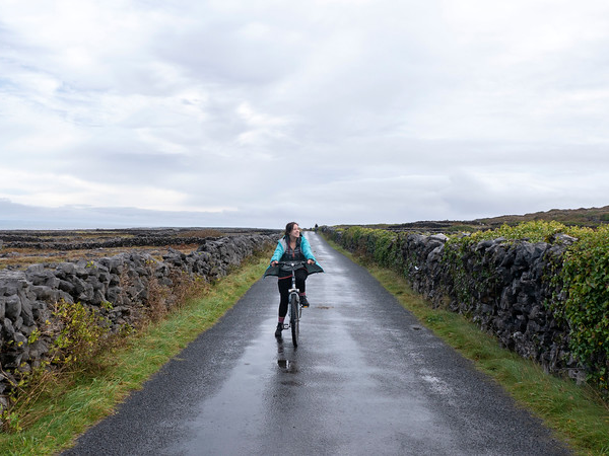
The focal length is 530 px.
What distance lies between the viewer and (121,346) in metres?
9.45

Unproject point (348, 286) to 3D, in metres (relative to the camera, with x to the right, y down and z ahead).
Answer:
(1.71, 2.27, 20.66)

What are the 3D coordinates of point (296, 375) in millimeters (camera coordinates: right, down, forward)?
(-118, 2257, 8124)

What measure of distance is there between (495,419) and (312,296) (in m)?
11.3

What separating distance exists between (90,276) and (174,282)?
4968 millimetres

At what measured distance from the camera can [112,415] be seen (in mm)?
6296

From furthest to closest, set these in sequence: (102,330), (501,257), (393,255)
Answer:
(393,255), (501,257), (102,330)

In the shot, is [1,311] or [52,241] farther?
[52,241]

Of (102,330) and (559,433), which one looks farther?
(102,330)

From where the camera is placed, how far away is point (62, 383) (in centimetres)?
709

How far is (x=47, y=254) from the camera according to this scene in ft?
125

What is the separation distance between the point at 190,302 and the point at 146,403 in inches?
318

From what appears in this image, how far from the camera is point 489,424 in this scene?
6202mm

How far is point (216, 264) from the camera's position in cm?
2070

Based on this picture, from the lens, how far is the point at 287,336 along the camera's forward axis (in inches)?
437

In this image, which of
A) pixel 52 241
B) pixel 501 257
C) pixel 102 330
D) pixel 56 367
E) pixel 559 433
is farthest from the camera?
pixel 52 241

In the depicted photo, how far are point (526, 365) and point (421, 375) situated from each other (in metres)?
1.75

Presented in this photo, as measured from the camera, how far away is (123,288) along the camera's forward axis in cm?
1078

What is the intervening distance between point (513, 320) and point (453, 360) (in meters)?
1.51

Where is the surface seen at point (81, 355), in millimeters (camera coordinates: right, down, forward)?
(-3258, 1864, 7716)

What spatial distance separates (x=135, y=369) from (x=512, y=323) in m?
6.74

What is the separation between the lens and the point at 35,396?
6.50 metres
